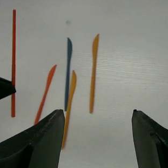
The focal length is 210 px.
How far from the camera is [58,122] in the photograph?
132mm

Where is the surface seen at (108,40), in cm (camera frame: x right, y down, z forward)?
(5.8, -10.1, 49.2)

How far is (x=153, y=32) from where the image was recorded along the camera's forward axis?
0.44 metres

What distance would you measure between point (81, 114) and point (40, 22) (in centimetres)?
29.3

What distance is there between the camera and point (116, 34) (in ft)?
1.59

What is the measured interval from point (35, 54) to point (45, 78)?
81 millimetres

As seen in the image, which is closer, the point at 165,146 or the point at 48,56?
the point at 165,146

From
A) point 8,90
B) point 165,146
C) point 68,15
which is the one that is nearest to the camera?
point 165,146

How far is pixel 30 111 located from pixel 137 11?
36.2 centimetres

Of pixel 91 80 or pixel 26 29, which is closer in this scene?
pixel 91 80

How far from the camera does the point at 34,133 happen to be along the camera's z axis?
0.10m

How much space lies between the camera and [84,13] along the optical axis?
0.54 metres

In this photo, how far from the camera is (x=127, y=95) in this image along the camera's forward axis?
0.45 meters

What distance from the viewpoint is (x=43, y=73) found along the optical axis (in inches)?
22.22

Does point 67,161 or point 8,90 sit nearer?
point 8,90

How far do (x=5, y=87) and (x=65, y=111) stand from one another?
0.20 m

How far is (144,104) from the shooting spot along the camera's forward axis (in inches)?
16.70

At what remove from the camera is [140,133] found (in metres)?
0.12

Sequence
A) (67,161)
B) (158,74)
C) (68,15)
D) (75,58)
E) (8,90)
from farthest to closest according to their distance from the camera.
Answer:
(68,15), (75,58), (67,161), (158,74), (8,90)

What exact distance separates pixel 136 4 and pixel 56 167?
17.27 inches

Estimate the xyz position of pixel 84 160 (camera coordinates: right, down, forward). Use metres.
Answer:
(0.001, 0.166, 0.463)

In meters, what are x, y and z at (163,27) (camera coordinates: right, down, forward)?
(0.166, -0.119, 0.435)
